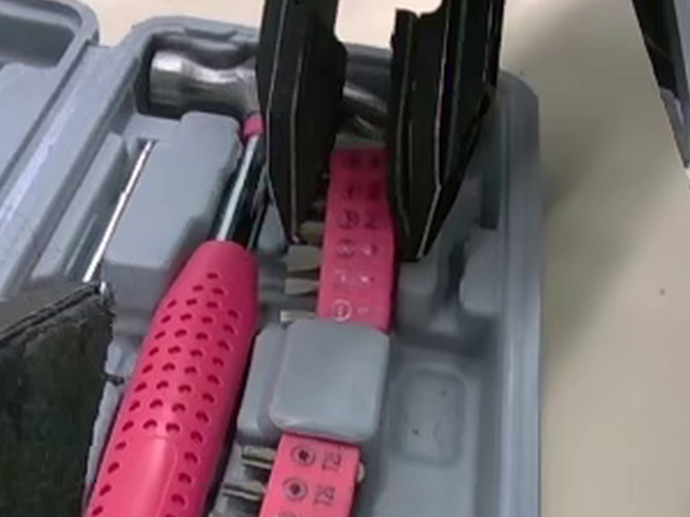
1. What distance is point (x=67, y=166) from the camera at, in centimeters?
22.2 centimeters
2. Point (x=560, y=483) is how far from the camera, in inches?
7.4 inches
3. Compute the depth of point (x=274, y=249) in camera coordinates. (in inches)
8.5 inches
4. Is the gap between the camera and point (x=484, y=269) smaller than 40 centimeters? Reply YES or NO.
YES
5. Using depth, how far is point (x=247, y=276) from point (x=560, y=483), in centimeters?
8.2 centimeters
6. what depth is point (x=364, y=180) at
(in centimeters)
21.7 centimeters
